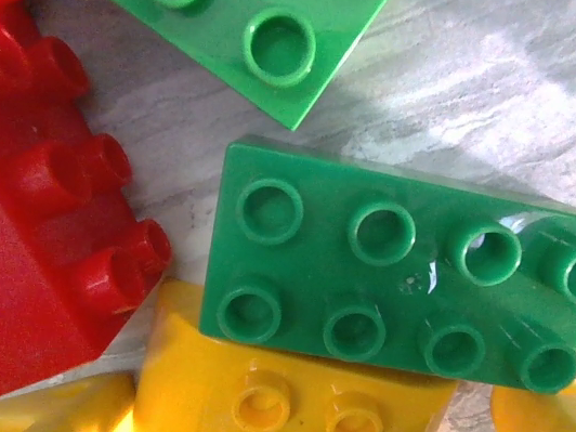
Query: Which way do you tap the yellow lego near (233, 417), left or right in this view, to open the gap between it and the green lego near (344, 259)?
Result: left
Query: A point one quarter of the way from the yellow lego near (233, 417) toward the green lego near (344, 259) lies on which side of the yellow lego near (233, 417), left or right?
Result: right
